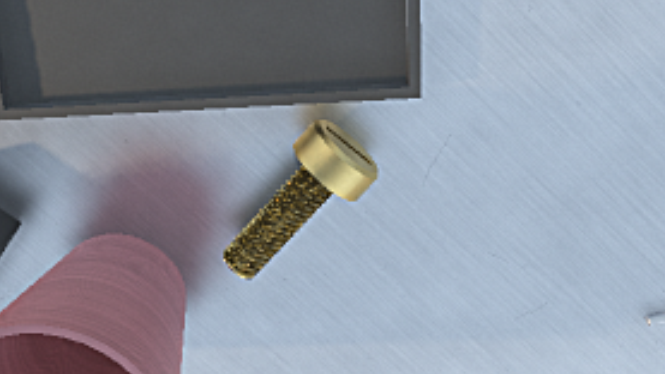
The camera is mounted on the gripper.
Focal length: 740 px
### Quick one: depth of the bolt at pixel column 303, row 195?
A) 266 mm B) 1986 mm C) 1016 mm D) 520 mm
A) 266 mm

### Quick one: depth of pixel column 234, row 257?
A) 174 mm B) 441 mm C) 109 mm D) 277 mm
D) 277 mm

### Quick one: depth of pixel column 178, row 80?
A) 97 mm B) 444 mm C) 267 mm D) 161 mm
C) 267 mm

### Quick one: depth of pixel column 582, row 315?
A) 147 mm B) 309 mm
B) 309 mm

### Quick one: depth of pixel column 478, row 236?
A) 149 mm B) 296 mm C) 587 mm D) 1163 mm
B) 296 mm

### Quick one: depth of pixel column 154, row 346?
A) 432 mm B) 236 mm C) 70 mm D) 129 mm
B) 236 mm

